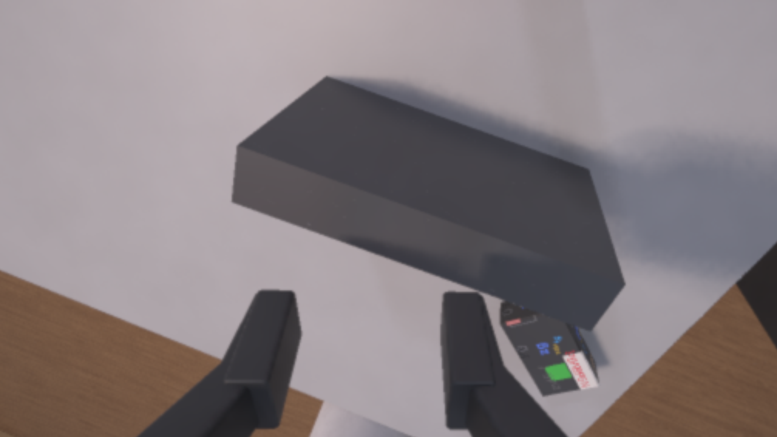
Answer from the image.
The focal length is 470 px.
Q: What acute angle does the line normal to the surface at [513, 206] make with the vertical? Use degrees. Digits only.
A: 90
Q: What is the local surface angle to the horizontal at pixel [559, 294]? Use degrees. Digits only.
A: 0
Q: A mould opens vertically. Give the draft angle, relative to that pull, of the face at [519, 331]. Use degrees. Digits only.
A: 90
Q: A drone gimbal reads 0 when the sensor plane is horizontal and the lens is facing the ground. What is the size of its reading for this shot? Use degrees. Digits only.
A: 35
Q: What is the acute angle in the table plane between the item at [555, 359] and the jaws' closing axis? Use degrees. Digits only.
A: 60
